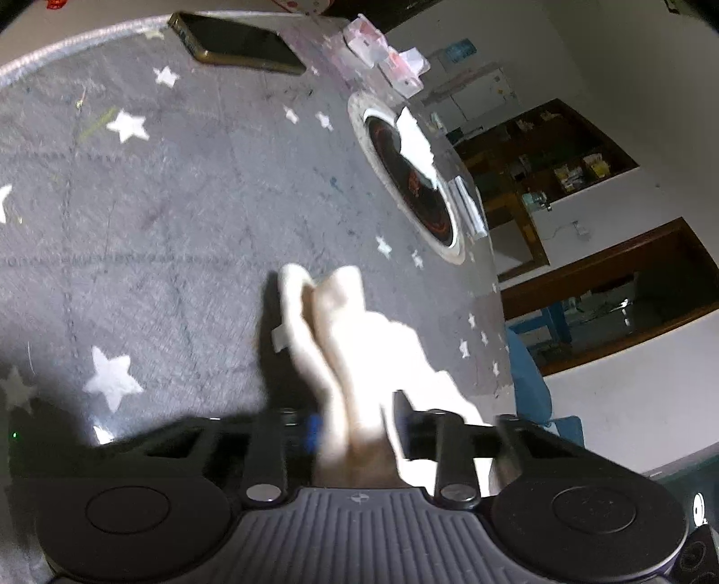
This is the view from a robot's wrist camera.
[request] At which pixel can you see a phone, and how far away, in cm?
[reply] [237, 43], 21 centimetres
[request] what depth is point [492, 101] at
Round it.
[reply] 348 centimetres
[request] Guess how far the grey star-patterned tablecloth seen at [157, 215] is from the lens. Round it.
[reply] 13 centimetres
